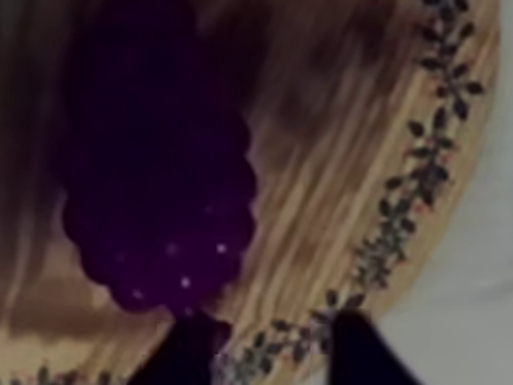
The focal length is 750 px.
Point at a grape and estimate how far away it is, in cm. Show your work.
Location: (157, 167)
Edges: (62, 137), (249, 137)
Apparent span = 249 - 62 = 187 px
True span ~ 5.9 cm
Depth = focal length * true span / apparent span = 750 * 5.9 / 187 = 23.7 cm
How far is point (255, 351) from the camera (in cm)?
28.4
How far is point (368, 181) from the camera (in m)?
0.28
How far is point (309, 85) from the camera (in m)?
0.27
